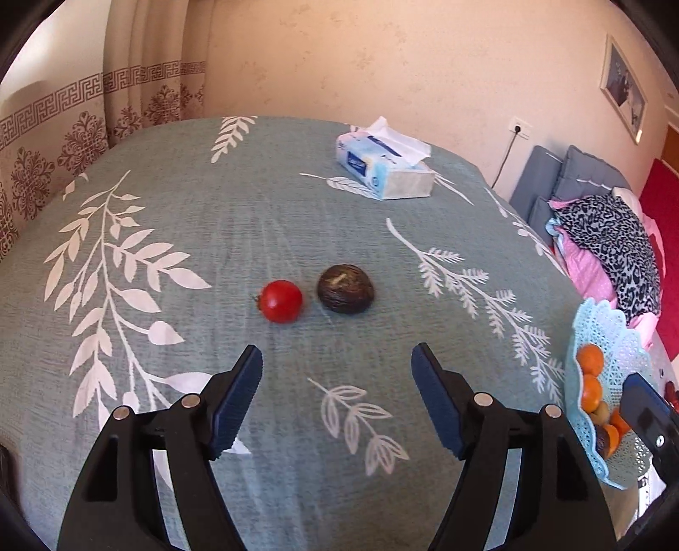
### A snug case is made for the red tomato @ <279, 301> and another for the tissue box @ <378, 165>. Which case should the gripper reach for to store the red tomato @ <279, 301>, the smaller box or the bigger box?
The smaller box.

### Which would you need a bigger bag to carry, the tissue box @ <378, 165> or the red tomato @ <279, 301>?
The tissue box.

